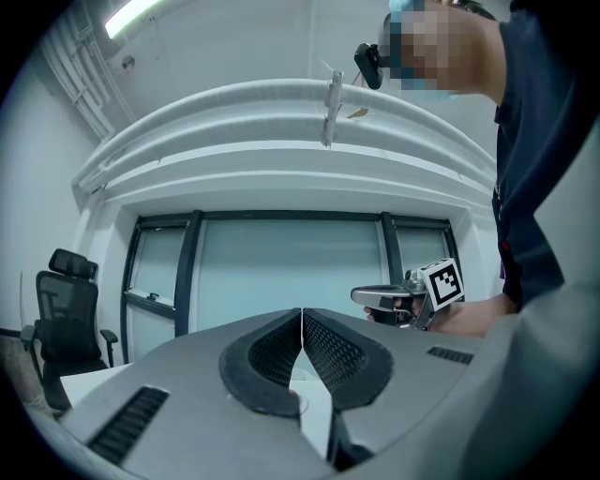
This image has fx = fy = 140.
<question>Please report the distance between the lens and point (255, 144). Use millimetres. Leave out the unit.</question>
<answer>850</answer>
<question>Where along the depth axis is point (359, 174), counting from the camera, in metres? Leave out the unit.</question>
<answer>0.990</answer>
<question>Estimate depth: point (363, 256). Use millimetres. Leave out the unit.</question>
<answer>1124</answer>
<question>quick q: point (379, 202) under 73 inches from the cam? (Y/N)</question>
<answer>Y</answer>
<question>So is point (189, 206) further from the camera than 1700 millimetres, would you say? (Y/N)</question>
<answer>N</answer>
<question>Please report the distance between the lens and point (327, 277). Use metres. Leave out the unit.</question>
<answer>1.066</answer>
